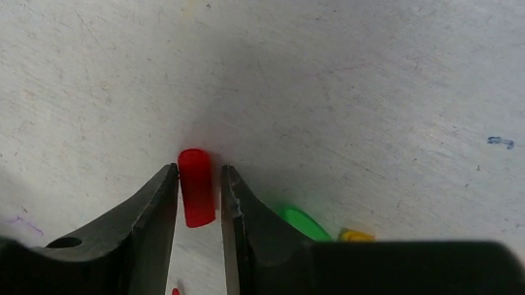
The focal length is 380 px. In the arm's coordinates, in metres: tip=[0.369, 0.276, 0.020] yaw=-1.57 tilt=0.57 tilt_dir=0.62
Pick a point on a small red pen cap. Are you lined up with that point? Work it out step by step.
Small red pen cap: at (193, 161)
Spot straight below the gripper: (198, 174)
Gap right in the image: about -0.002 m
Gap up in the image: about 0.007 m
Image right, in the arm's axes = (cos(yaw), sin(yaw)) = (cos(-1.57), sin(-1.57)) = (0.001, -1.000)
Image up, in the arm's axes = (-sin(yaw), cos(yaw)) = (1.000, 0.001)
Move = gap right * image right + gap up * image up = -0.002 * (0.001, -1.000) + 0.007 * (1.000, 0.001) = (0.007, 0.002) m
Target = tip + move = (0.369, 0.276) + (0.007, 0.002) = (0.376, 0.278) m
Distance to move = sqrt(0.007^2 + 0.002^2) = 0.007 m
Lined up (within 0.02 m)? 0.007 < 0.02, so yes
